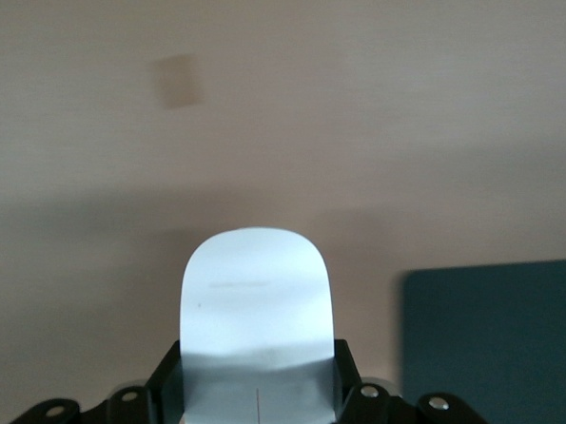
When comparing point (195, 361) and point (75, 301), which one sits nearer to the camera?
point (195, 361)

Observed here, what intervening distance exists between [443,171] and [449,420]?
17.5cm

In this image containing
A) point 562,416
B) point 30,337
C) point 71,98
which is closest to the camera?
point 71,98

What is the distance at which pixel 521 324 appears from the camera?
0.848 feet

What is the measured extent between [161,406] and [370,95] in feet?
0.651

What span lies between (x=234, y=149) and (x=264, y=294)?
0.375 feet

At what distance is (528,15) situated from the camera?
226 mm

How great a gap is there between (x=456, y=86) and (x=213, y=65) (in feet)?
0.495

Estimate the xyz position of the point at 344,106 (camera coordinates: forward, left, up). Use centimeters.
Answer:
(22.9, -3.8, 6.5)

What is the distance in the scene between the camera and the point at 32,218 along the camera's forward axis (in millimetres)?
230

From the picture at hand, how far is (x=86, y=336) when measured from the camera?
0.800 ft

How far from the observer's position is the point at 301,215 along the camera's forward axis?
0.239 m

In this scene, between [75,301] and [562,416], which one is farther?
[562,416]

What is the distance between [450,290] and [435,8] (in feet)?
0.596

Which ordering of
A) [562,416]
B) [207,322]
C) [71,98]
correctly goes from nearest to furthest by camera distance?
[207,322] < [71,98] < [562,416]

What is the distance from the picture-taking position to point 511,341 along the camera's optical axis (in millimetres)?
260

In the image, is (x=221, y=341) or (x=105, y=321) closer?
(x=221, y=341)

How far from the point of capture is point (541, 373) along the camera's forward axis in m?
0.265

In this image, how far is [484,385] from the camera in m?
0.264

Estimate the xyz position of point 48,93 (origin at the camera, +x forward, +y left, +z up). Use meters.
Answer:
(0.219, 0.139, 0.071)

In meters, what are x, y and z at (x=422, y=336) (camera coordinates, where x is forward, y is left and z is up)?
(0.257, -0.098, -0.087)

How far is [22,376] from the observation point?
246 millimetres

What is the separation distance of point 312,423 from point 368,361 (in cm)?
12.4
